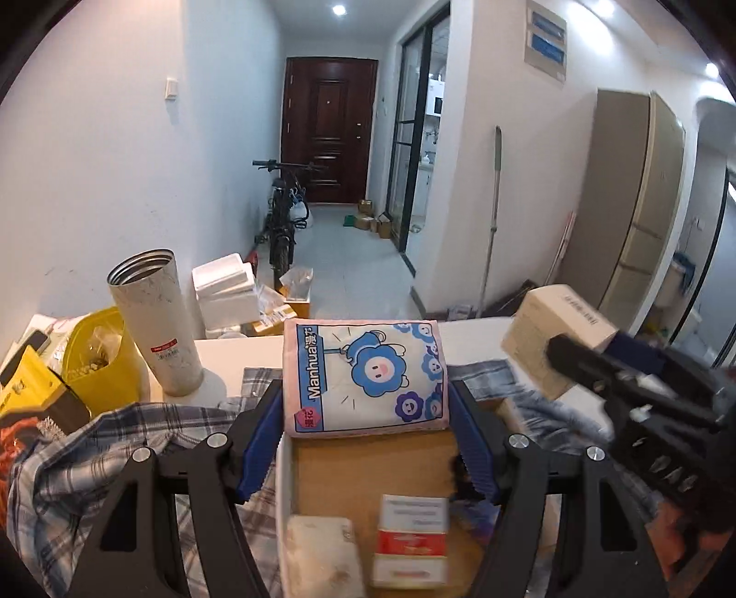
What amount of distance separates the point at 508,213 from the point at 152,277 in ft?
5.168

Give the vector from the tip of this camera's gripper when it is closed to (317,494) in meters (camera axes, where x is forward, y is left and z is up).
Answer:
(0.083, 0.045, -0.132)

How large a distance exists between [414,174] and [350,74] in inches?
83.64

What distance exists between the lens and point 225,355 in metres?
0.356

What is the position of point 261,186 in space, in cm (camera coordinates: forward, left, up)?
(244.1, 104.5, 121.4)

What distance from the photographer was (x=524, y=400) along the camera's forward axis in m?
0.313

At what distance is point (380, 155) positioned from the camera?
9.881 feet

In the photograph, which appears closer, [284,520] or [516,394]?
[284,520]

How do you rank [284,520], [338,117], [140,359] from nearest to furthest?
1. [284,520]
2. [140,359]
3. [338,117]

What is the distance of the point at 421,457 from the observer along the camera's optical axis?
0.253 meters

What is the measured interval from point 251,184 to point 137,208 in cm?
166.5

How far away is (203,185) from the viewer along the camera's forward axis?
1158mm

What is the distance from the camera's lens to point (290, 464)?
22.8cm

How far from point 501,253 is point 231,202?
1.731m

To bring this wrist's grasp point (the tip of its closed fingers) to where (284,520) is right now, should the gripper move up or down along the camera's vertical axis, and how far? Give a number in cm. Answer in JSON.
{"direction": "down", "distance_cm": 12.3}

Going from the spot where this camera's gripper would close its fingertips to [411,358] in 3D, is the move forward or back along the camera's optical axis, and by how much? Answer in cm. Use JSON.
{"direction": "back", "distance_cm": 2.3}

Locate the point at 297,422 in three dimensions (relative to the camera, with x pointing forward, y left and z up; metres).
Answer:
(0.090, 0.024, -0.039)

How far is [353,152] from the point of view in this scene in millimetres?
3397

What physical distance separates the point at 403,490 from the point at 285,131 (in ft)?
13.043

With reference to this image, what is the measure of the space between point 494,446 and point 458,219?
143.2 centimetres

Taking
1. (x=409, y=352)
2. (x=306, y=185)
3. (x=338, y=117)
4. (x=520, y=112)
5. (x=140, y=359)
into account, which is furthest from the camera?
(x=306, y=185)

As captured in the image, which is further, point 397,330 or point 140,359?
point 140,359

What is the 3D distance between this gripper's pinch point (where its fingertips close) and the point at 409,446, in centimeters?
17.3

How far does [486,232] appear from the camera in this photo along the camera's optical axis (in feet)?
4.572

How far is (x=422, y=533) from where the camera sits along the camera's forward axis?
0.172 meters

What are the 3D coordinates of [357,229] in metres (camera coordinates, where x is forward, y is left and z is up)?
(3.003, 0.111, 0.887)

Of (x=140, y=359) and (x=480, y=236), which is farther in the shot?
(x=480, y=236)
